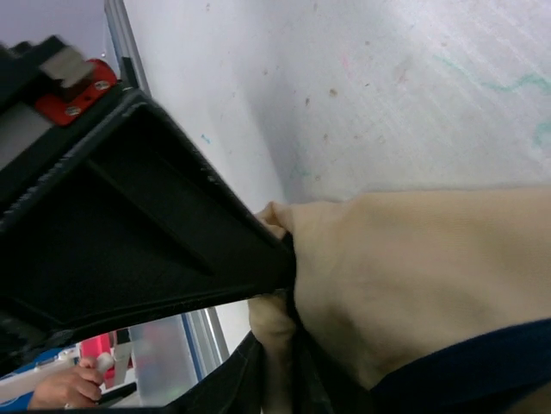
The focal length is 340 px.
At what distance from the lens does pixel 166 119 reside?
0.093 meters

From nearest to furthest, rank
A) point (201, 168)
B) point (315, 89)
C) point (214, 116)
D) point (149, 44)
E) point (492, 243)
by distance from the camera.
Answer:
point (492, 243), point (201, 168), point (315, 89), point (214, 116), point (149, 44)

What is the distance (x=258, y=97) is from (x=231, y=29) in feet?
0.135

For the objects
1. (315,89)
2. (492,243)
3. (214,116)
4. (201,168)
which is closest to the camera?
(492,243)

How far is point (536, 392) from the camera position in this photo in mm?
66

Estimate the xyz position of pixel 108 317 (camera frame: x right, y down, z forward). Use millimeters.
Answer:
(-46, 28, 89)

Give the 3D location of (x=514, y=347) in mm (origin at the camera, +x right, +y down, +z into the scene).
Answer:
(46, 27, 66)

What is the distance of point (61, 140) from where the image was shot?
8.0cm

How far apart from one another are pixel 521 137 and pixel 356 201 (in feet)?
0.149

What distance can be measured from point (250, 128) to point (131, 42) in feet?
0.827

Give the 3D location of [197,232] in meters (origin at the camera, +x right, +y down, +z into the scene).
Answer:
(-0.026, 0.006, 0.102)

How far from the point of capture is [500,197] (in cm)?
7.3

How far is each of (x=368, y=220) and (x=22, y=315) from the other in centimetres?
9.1

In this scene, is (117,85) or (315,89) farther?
(315,89)

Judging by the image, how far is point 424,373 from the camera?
79 millimetres

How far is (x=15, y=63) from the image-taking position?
0.069m

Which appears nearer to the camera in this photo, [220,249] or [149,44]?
[220,249]

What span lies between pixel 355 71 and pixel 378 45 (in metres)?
0.011

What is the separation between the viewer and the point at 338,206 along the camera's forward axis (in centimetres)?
11.2

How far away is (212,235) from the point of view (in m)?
0.105

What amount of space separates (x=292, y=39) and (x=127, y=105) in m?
0.070

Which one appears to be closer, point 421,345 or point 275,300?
point 421,345

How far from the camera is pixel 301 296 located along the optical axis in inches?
4.47
